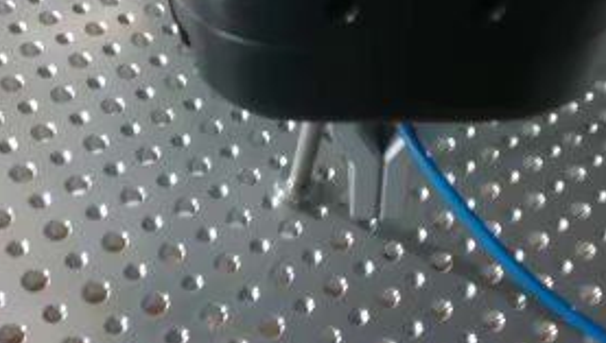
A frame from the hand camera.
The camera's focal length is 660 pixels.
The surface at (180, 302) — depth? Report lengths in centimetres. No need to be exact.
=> 23 cm
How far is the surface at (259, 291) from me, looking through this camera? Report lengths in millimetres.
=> 237 mm
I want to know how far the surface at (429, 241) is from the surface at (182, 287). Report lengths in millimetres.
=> 97 mm
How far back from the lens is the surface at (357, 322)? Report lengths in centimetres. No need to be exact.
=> 24 cm
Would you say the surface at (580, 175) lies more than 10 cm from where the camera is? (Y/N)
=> Y
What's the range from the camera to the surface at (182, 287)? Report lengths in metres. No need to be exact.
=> 0.23 m
